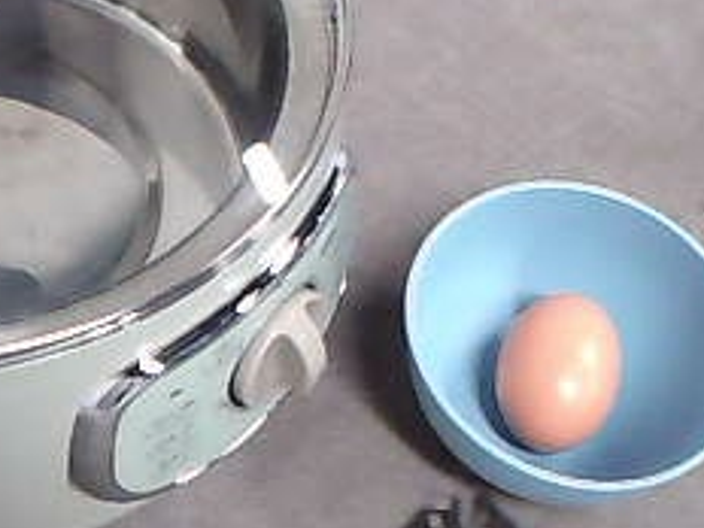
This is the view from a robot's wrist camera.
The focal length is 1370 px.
Estimate how far from the lens the blue bowl is.
49.6 centimetres
I need the width of the egg.
4.3 centimetres
